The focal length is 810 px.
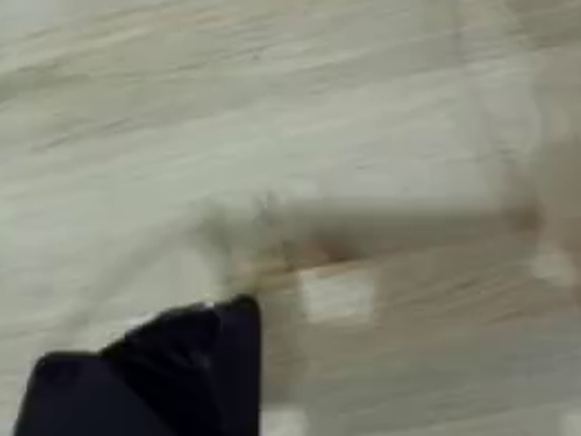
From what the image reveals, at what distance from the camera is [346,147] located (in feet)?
1.422

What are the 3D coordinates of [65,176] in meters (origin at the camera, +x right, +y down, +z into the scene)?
(-0.122, -0.022, 0.437)

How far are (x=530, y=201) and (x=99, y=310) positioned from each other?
23.5cm

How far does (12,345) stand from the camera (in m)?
0.428

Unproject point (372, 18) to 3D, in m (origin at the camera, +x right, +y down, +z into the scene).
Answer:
(0.044, -0.106, 0.440)

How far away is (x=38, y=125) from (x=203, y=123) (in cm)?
9.0

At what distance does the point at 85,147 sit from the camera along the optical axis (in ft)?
1.437

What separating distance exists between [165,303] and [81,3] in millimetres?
171

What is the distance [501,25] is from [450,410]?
0.204m

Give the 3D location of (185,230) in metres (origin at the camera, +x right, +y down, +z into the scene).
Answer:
(-0.056, 0.007, 0.432)

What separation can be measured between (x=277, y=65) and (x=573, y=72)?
15.5cm

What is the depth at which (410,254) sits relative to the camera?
0.427 m

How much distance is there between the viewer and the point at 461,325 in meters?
0.422

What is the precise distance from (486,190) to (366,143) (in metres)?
0.067

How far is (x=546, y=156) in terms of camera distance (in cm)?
42.9

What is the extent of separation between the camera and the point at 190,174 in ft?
1.426

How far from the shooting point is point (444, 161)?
0.431m

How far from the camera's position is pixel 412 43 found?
0.438 m
